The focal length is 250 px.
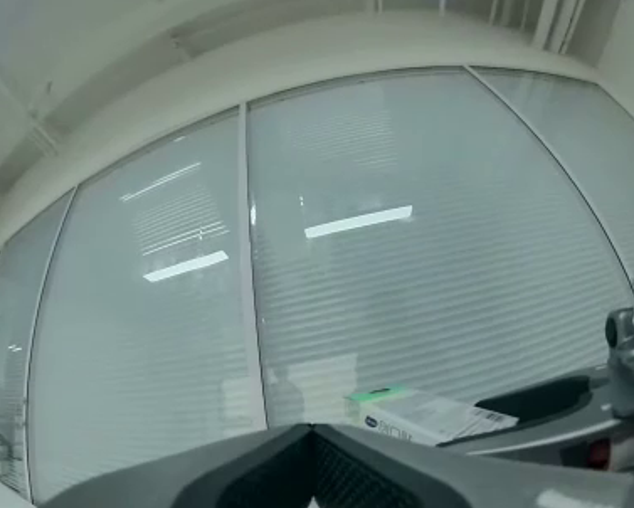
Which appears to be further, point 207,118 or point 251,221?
point 207,118

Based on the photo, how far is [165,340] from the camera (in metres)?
0.57

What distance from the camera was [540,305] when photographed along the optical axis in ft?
1.56

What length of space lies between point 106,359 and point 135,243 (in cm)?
39.4

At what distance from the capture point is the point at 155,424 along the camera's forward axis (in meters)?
0.46

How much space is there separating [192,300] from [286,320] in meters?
0.27

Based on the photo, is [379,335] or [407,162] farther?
[407,162]

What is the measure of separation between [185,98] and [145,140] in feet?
1.14

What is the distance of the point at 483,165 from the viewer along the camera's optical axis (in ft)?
2.28

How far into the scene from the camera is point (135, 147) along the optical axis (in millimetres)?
1073

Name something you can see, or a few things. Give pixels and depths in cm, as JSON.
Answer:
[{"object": "bandage box", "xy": [414, 412], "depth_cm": 16.2}]

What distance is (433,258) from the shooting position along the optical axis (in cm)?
57.6

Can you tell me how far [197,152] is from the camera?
0.94 metres

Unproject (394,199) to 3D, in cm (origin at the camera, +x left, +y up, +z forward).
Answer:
(-20.7, 15.0, 67.6)

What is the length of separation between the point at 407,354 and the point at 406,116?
0.80m

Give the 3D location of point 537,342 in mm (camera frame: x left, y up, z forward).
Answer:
(-491, -175, 439)

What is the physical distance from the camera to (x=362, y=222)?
0.65 m

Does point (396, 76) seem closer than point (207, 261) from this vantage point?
No
